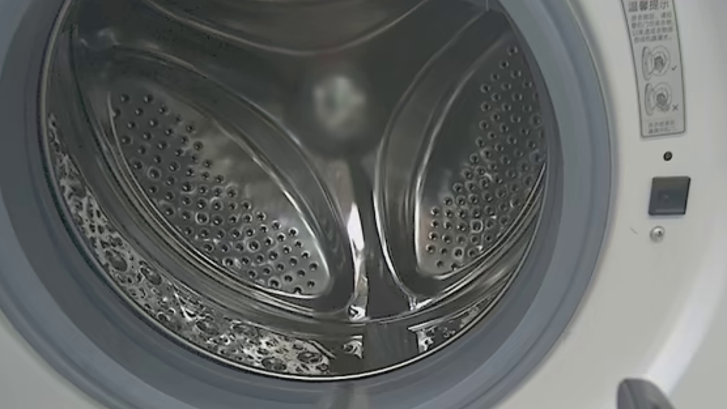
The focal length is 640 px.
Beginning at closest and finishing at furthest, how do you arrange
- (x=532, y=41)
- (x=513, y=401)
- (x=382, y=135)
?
(x=532, y=41), (x=513, y=401), (x=382, y=135)

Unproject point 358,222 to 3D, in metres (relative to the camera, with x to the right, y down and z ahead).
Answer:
(-0.002, 0.020, 0.650)

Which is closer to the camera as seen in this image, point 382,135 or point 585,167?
point 585,167

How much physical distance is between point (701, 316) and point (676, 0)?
166 mm

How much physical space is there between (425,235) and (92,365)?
0.358m

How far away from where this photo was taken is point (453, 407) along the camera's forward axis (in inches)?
14.04

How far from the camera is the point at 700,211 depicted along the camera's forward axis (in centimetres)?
31.6

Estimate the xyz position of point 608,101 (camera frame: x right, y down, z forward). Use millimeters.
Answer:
(119, -51, 303)

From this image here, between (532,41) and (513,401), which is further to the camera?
(513,401)

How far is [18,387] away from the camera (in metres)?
0.359

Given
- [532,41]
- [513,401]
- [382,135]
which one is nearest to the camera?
[532,41]

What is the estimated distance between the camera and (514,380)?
0.352 m

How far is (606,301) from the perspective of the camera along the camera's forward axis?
0.336 metres

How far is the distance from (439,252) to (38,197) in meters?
0.374

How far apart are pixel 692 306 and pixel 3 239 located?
353 mm

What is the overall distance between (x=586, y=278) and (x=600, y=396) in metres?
0.082

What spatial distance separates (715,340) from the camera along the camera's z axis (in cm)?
32.2

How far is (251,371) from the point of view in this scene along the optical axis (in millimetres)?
423

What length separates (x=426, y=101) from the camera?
58.9 cm

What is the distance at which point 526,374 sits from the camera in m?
0.350

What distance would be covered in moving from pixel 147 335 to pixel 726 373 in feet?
1.135

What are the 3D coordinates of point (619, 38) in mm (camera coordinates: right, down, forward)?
(119, -78, 291)
